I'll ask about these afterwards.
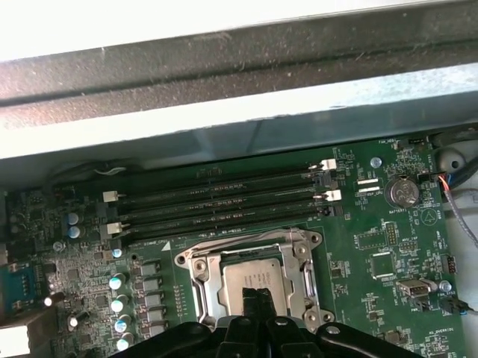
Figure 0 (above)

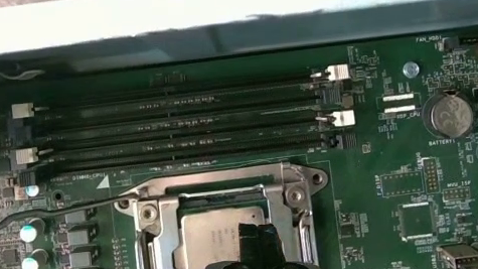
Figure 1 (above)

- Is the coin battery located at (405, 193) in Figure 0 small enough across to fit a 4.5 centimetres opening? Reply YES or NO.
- YES
